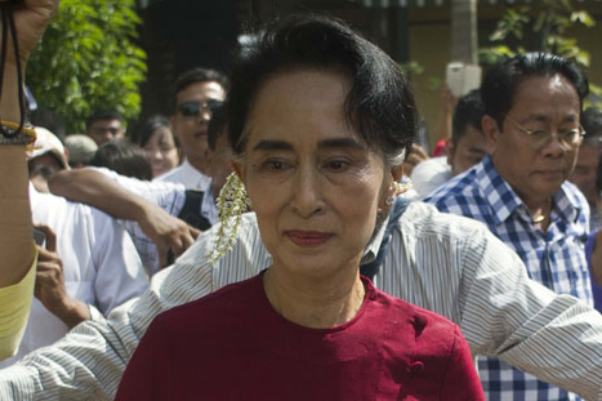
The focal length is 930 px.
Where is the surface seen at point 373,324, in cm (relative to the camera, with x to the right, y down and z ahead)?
(15, 26, 191)

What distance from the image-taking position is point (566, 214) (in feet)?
11.7

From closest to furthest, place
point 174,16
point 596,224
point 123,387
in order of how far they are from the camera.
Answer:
point 123,387, point 596,224, point 174,16

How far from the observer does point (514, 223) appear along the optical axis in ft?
11.1

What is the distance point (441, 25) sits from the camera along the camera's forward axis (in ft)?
45.3

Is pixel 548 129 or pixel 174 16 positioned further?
pixel 174 16

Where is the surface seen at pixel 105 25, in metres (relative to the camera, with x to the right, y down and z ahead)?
(-1.75, -1.57, 8.33)

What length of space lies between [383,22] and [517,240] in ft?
34.4

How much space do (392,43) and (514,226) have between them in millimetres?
10476

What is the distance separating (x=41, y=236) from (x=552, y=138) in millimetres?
1889

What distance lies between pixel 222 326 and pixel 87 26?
20.3 ft

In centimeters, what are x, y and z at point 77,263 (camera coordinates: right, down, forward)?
(-80, 23, 332)

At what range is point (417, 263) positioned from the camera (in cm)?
244

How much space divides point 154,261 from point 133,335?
177cm

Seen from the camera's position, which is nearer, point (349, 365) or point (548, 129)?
point (349, 365)

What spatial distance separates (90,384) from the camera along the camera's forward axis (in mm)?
2359

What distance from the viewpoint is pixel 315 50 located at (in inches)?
75.9

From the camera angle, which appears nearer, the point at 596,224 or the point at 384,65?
the point at 384,65

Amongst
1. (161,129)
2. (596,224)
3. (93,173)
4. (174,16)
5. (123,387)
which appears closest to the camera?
(123,387)

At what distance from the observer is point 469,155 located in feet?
16.3

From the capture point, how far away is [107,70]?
8.28m

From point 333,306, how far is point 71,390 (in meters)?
0.79

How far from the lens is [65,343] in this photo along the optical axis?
2.38 m
